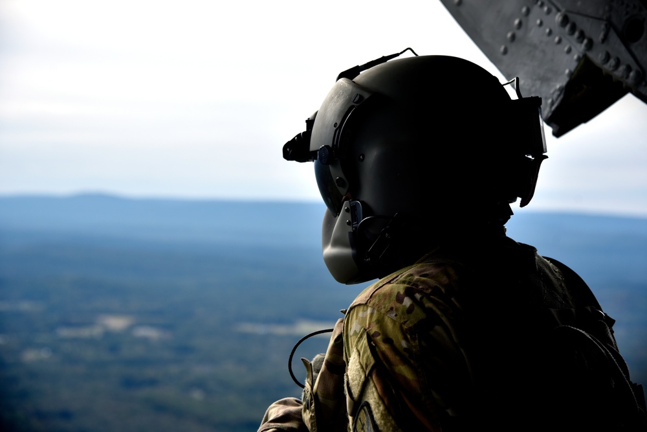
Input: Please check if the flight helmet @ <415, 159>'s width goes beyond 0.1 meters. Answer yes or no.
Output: yes
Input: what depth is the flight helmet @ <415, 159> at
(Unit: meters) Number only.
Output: 1.20
